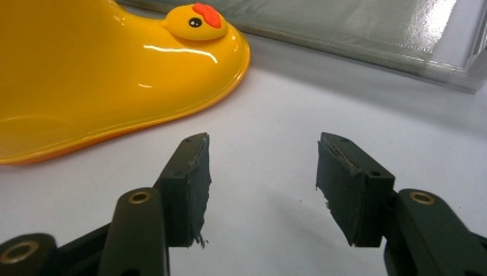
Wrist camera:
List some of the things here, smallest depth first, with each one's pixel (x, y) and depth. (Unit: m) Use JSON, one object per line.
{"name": "yellow duck dish", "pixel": [75, 75], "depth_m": 0.162}
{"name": "clear plastic container", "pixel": [440, 41], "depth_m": 0.197}

